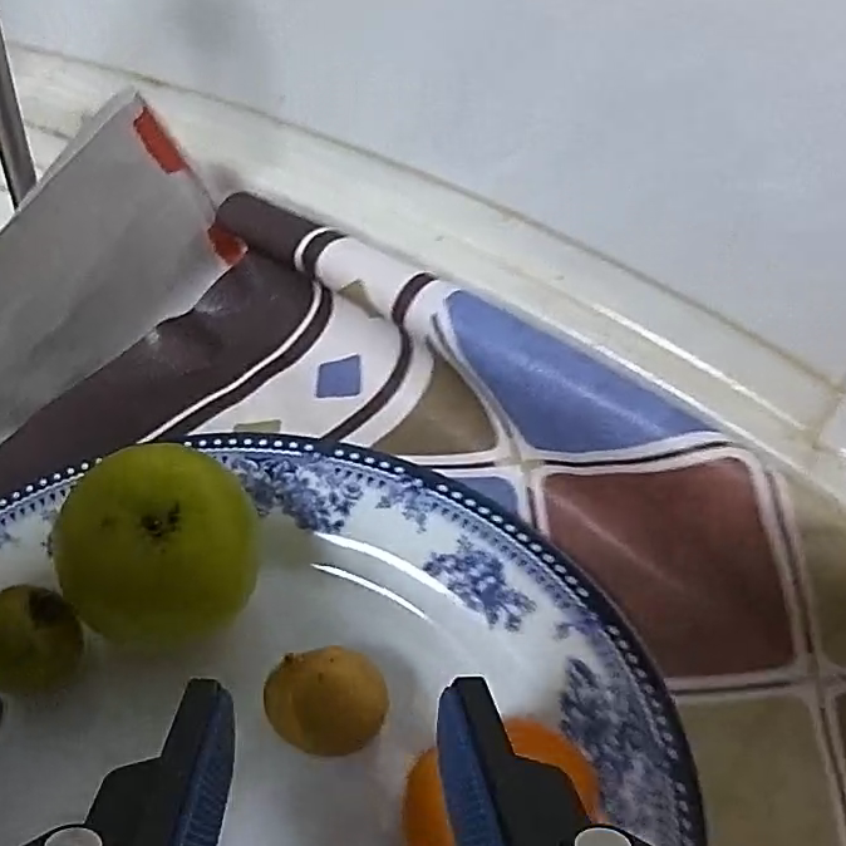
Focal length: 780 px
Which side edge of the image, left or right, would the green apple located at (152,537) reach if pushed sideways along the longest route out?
Right
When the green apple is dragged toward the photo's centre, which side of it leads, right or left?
Right
